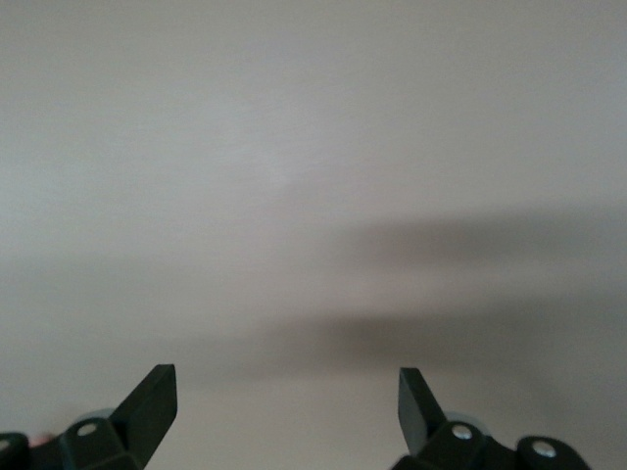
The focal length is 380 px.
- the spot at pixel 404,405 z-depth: 0.139 metres
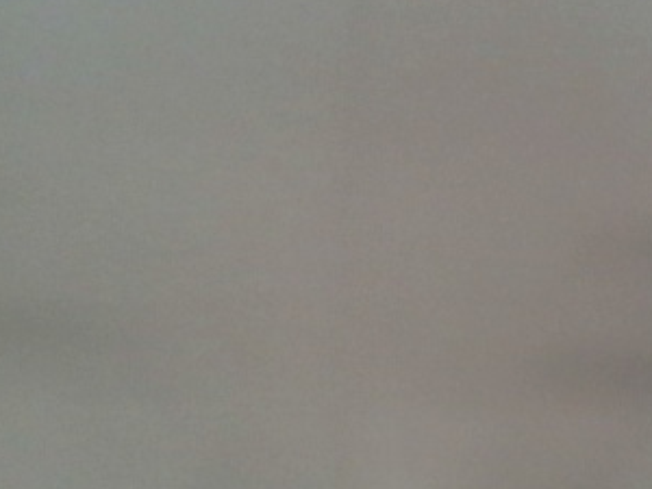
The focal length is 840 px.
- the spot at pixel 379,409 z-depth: 0.648 metres
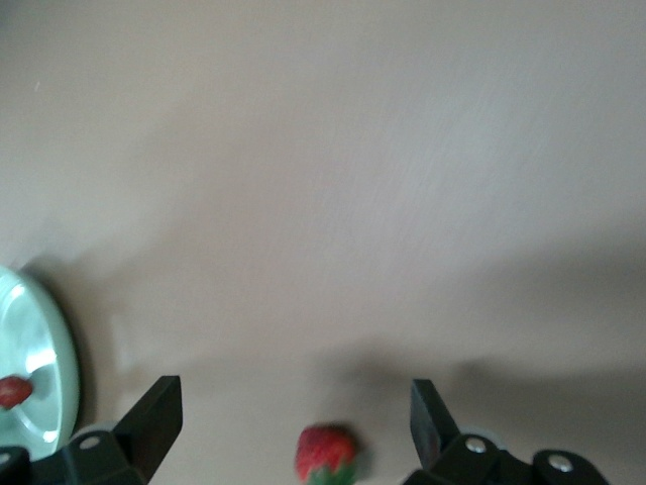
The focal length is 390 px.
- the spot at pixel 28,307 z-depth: 0.363 metres
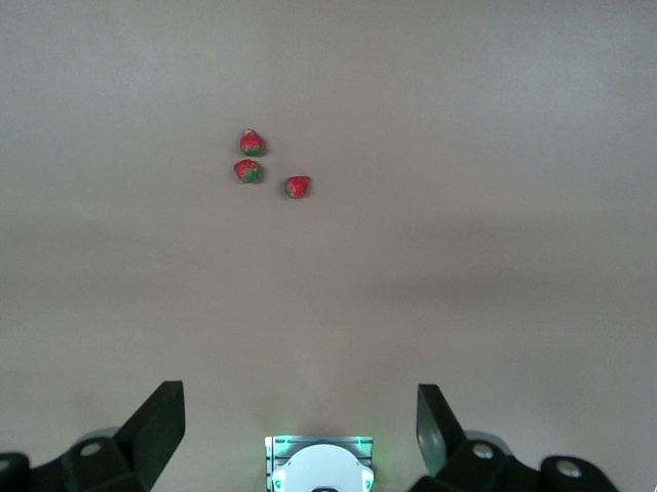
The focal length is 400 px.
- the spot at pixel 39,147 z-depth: 0.556 metres
